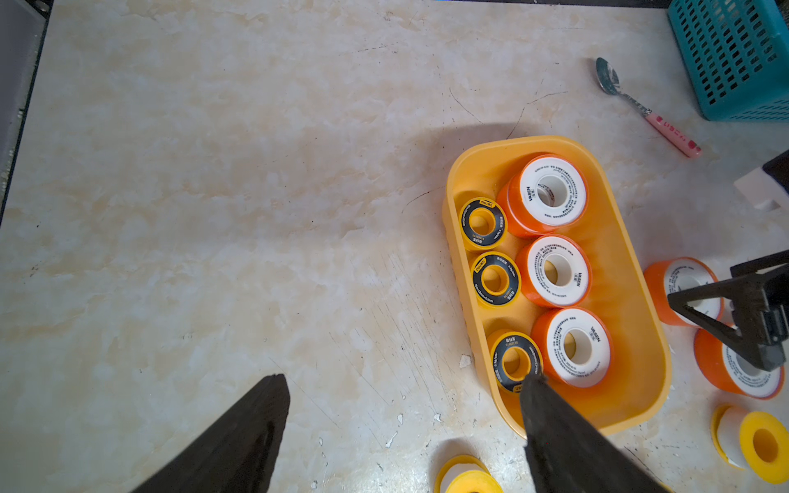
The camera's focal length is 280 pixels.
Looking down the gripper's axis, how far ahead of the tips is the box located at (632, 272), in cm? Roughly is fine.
Roughly 15 cm ahead of the tips.

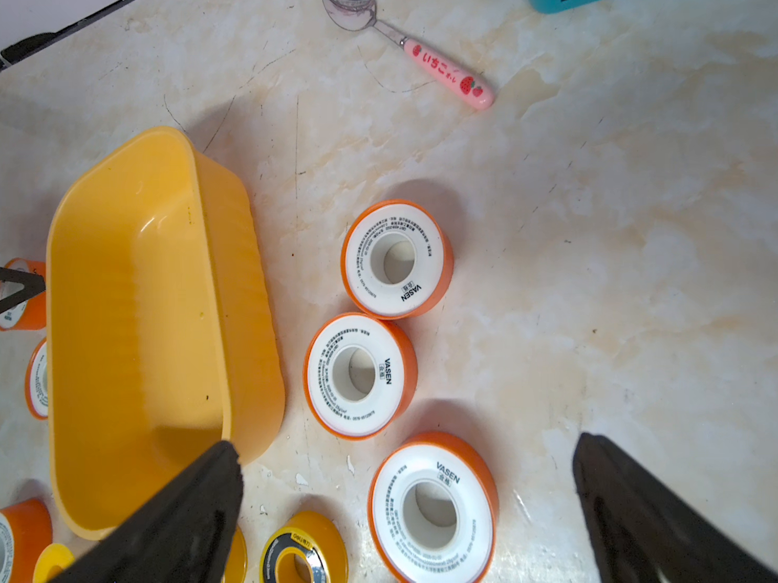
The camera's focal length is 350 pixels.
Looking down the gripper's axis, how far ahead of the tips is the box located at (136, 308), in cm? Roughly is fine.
Roughly 21 cm ahead of the tips.

